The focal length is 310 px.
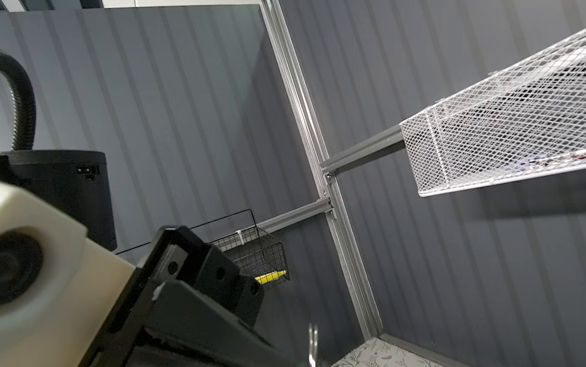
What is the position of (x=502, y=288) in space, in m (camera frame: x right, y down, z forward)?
(0.361, 0.170, 0.493)

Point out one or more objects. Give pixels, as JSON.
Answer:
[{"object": "ring", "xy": [312, 344]}]

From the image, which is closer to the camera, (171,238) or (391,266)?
(171,238)

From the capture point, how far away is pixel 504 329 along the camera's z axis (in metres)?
0.508

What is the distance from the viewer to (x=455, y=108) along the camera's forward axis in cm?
37.9

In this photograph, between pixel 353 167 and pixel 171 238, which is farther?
pixel 353 167

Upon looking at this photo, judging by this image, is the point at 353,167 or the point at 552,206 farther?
the point at 353,167

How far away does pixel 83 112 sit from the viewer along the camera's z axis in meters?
0.709

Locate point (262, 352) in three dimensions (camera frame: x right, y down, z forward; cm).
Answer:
(-1.1, 5.8, 11.1)

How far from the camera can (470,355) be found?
0.589 m

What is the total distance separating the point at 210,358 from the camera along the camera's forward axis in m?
0.119

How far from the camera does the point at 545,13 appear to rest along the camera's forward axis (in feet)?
1.182

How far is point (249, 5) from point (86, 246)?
92.8 centimetres

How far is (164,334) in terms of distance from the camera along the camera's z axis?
4.73 inches

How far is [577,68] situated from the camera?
0.307m

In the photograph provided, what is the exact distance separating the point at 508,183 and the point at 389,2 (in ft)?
1.175

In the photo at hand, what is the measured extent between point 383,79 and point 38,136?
70.9cm

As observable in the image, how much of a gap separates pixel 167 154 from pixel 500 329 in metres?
0.775
